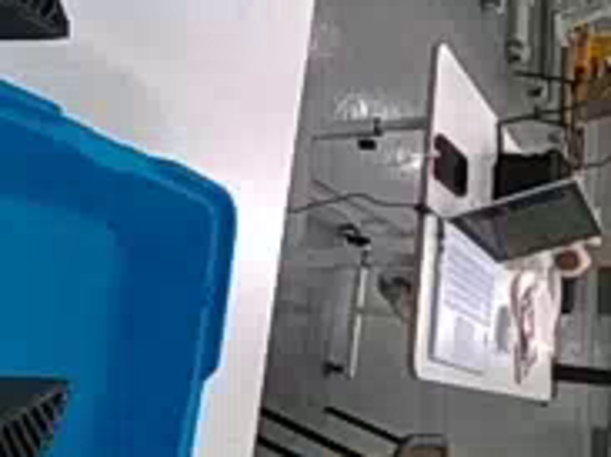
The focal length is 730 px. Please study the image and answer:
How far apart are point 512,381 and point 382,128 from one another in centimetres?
70.2

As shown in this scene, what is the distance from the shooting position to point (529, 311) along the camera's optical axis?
6.012ft

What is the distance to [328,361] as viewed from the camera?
7.981ft

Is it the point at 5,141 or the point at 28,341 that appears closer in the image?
the point at 5,141

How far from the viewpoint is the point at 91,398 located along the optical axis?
47.5cm

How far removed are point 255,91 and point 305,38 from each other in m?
0.112

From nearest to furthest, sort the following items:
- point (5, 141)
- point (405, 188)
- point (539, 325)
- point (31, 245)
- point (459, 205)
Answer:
point (5, 141) → point (31, 245) → point (459, 205) → point (539, 325) → point (405, 188)

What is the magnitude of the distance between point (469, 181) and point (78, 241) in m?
1.050

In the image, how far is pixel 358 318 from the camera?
2.419 metres

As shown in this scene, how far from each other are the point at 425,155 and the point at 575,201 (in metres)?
0.276

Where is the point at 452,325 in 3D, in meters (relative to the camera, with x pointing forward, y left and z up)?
(1.295, -0.263, -0.172)

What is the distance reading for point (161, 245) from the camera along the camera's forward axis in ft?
1.612

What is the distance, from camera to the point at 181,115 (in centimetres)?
55.3

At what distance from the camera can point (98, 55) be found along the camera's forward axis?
476mm

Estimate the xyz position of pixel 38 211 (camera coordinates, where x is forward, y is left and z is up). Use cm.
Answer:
(43.3, 15.9, 1.0)

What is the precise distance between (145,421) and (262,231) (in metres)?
0.233

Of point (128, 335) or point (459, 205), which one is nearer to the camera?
point (128, 335)

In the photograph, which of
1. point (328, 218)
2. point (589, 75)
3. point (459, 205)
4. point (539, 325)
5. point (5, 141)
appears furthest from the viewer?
point (589, 75)

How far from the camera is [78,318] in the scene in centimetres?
46.2

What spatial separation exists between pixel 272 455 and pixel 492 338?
0.890 metres

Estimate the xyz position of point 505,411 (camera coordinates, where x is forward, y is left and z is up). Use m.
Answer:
(4.573, -1.263, -1.155)

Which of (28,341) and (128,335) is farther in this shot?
(128,335)

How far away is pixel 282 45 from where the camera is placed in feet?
2.233
